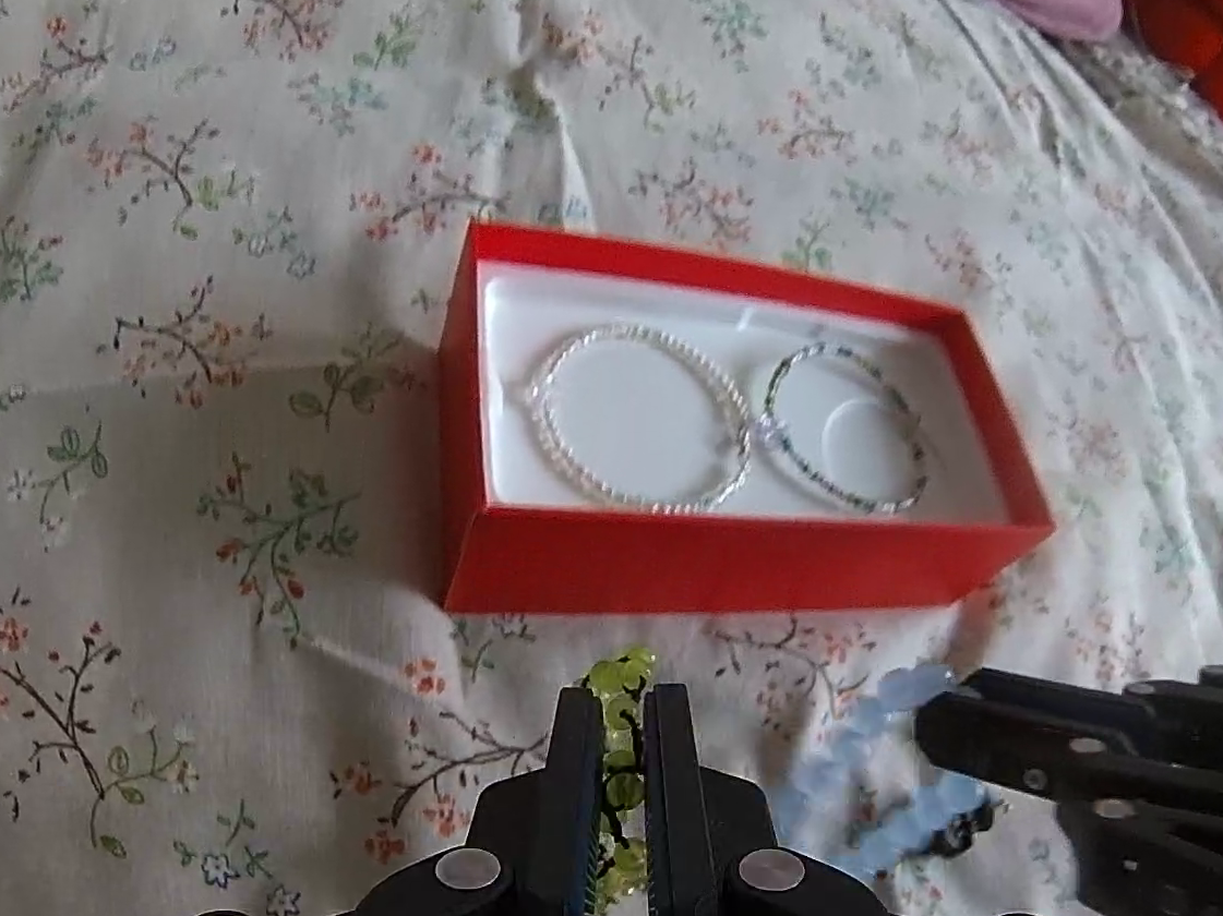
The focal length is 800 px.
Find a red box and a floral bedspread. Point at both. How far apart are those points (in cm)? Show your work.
Red box: at (508, 556), depth ≈ 18.7 cm
Floral bedspread: at (108, 251), depth ≈ 22.7 cm
Offset in the image plane ≈ 18.3 cm
Depth offset = 22.7 − 18.7 = 4.0 cm
Straight-line distance = √(offset in the image plane² + depth offset²) = √(18.3² + 4.0²) = 18.7 cm
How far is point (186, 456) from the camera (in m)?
0.204
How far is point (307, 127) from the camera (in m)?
0.276
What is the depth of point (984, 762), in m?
0.155
